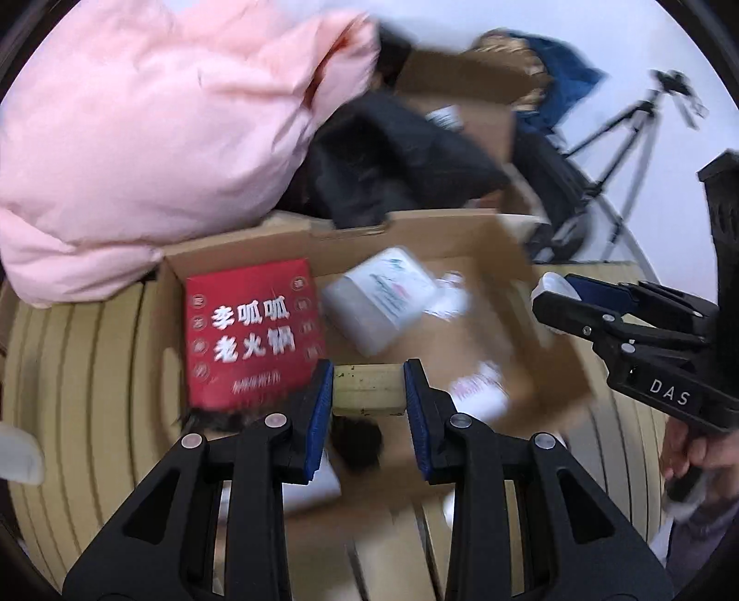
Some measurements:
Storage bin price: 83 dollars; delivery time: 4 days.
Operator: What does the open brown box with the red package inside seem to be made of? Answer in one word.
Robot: Cardboard
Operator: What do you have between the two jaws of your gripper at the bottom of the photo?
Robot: A small pale yellowish block
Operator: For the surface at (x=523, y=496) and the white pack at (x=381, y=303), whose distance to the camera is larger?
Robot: The white pack at (x=381, y=303) sits farther back.
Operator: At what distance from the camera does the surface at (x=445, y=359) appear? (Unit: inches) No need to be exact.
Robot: About 10 inches from the camera.
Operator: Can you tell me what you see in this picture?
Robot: I see a gripper holding a small pale yellowish block over an open cardboard box with a red package and white items in it, with a pink bundle of fabric behind it and another gripper held by a hand on the right.
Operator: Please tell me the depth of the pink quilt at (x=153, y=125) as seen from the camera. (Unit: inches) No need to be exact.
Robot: About 5 inches.
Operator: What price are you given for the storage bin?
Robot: 83 dollars
